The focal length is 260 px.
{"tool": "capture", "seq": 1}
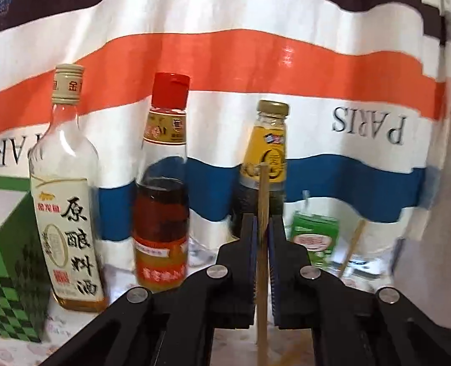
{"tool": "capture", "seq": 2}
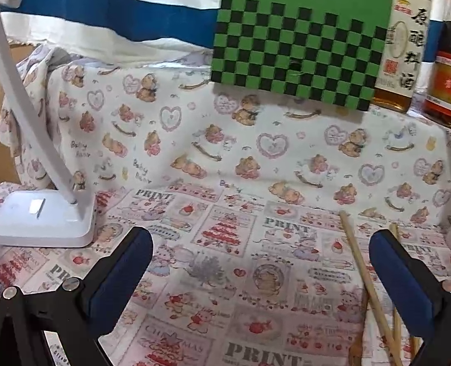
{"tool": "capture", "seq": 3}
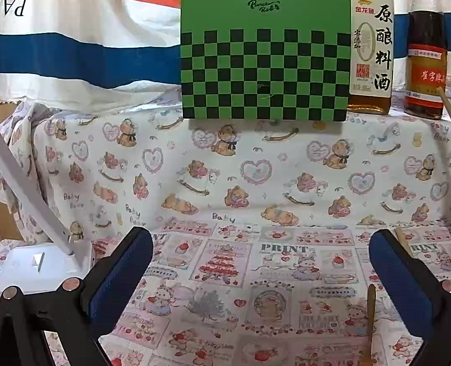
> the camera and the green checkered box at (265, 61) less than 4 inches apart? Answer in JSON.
{"answer": false}
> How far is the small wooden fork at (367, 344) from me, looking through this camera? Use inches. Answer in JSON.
{"answer_in": 5.9}
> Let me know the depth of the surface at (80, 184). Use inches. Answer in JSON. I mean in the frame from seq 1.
{"answer_in": 7.8}
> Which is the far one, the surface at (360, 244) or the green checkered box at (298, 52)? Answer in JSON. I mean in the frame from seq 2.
{"answer": "surface at (360, 244)"}
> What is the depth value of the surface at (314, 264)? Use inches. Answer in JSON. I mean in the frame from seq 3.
{"answer_in": 10.0}
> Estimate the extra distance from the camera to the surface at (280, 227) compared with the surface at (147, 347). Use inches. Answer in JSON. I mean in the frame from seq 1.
{"answer_in": 2.1}
